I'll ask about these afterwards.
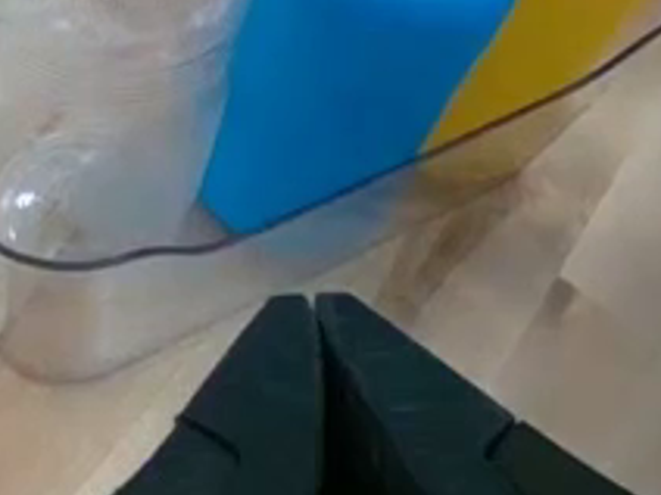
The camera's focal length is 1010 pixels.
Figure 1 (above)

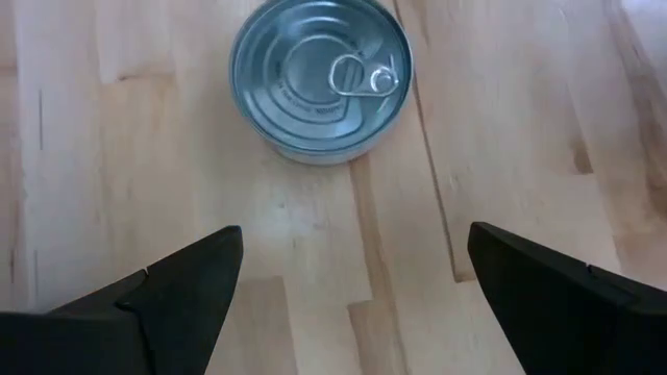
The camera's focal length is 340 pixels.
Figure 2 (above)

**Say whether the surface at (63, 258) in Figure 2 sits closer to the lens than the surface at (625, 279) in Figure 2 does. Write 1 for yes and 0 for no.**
0

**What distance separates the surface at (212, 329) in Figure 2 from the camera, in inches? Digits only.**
3.4

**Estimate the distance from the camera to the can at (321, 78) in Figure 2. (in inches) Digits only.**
6.4

